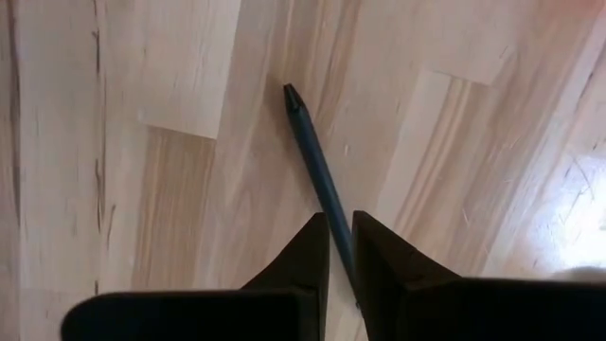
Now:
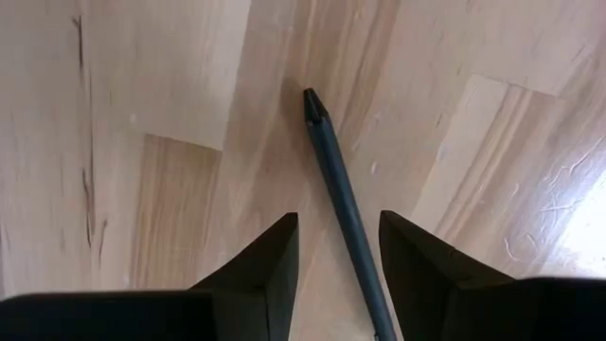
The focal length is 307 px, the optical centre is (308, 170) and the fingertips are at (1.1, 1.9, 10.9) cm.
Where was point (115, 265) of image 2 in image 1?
[122, 246]
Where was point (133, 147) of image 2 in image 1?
[140, 139]
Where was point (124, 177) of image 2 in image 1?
[131, 166]
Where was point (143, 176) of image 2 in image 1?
[147, 164]
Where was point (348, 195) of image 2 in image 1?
[327, 178]
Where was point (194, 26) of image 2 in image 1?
[192, 33]
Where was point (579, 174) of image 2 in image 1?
[517, 151]
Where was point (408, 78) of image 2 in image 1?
[370, 72]
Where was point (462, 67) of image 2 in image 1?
[414, 61]
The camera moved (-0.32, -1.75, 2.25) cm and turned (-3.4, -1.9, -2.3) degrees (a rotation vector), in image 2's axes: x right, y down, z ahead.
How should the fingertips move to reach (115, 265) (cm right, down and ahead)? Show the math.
Same point in image 1: (122, 246)
Lens distortion: small
Corrected for the turn = (122, 246) rotated by (3.4, 1.9, 2.3) degrees = (135, 219)
Shift in y = 219 − 265 = -46 px
Pixels from centre = 219 − 170 = 49 px
Depth = (focal length × move down − pixels from centre × move ahead) / shift = (307 × (-1.75) − 49 × 2.25) / (-46) = (-537.25 − 110.25) / (-46) = -647.5 / (-46) = 14.1 cm
Right of the camera = (x − centre x) × depth / focal length = (115 − 308) × 14.1 / 307 = -8.9 cm
Down from the camera = (y − centre y) × depth / focal length = (265 − 170) × 14.1 / 307 = 4.4 cm
From the fingertips = (right, down, depth) − fingertips = (-8.9, 4.4, 14.1) − (1.1, 1.9, 10.9) = (-10.0, 2.5, 3.2) cm
Would the fingertips close on that exact spot? no
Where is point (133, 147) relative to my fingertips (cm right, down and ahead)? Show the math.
Same point in image 1: (140, 139)
Lens distortion: small
Corrected for the turn = (140, 139) rotated by (3.4, 1.9, 2.3) degrees = (153, 115)
Shift in y = 115 − 147 = -32 px
Pixels from centre = 115 − 170 = -55 px
Depth = (focal length × move down − pixels from centre × move ahead) / shift = (307 × (-1.75) − (-55) × 2.25) / (-32) = (-537.25 − (-123.75)) / (-32) = -413.5 / (-32) = 12.9 cm
Right of the camera = (x − centre x) × depth / focal length = (133 − 308) × 12.9 / 307 = -7.4 cm
Down from the camera = (y − centre y) × depth / focal length = (147 − 170) × 12.9 / 307 = -1.0 cm
From the fingertips = (right, down, depth) − fingertips = (-7.4, -1.0, 12.9) − (1.1, 1.9, 10.9) = (-8.5, -2.9, 2.0) cm
Would the fingertips close on that exact spot? no
